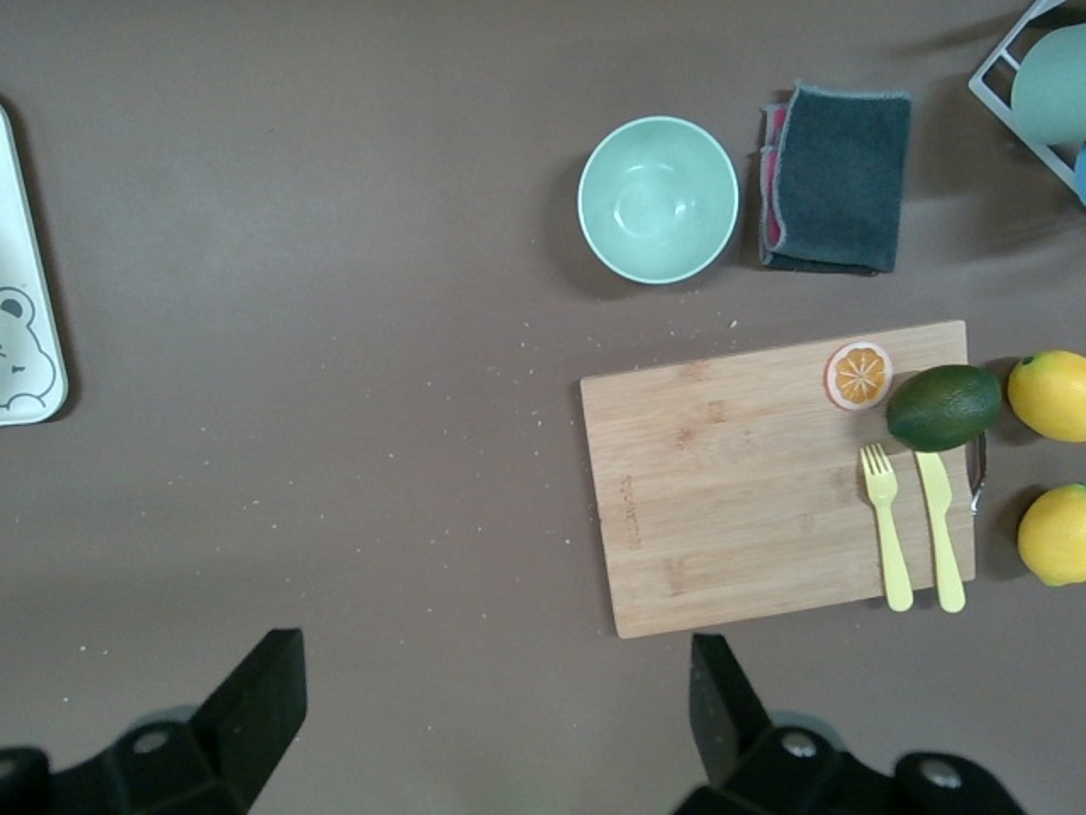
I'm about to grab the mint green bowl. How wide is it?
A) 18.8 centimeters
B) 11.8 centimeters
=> B) 11.8 centimeters
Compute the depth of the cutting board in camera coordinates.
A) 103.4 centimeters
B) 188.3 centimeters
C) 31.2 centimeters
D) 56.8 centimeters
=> D) 56.8 centimeters
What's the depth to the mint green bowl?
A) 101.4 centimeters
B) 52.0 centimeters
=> B) 52.0 centimeters
